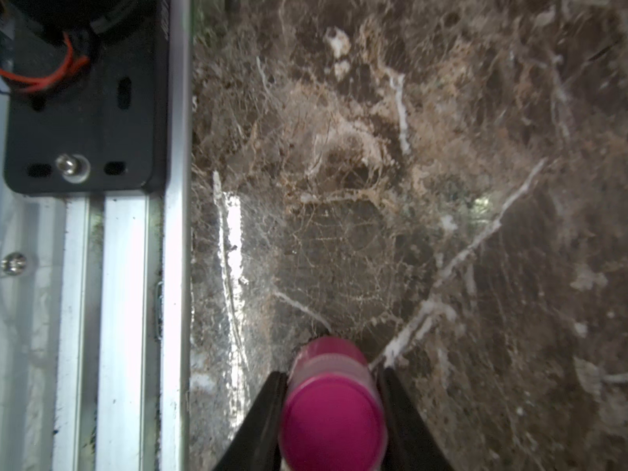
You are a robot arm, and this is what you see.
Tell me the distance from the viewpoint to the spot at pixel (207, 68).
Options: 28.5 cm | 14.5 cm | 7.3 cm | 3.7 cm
14.5 cm
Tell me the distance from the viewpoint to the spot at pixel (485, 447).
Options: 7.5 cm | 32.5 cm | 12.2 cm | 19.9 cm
12.2 cm
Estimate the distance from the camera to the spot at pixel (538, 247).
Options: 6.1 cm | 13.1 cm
13.1 cm
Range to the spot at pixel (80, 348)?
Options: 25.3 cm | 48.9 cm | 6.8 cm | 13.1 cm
13.1 cm
